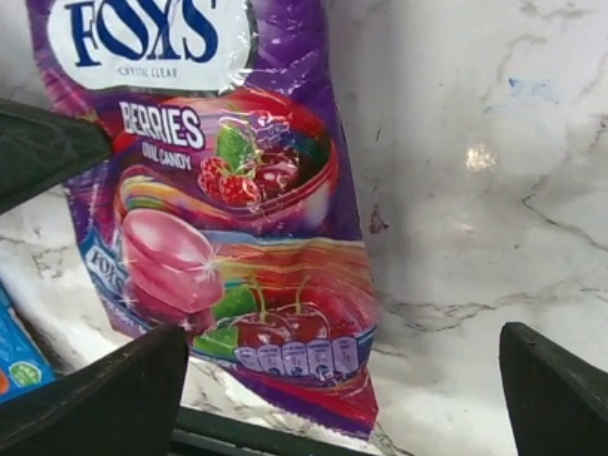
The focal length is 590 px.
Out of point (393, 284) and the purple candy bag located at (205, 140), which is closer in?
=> The nearer one is the purple candy bag located at (205, 140).
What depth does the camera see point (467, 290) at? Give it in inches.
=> Somewhere near 7.6 inches.
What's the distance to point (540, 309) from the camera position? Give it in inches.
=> That's 7.3 inches.
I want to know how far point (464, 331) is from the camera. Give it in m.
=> Roughly 0.201 meters.
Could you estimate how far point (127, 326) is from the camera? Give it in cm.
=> 22.9 centimeters, roughly.
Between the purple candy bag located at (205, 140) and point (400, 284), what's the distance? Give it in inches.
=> The distance is about 3.2 inches.
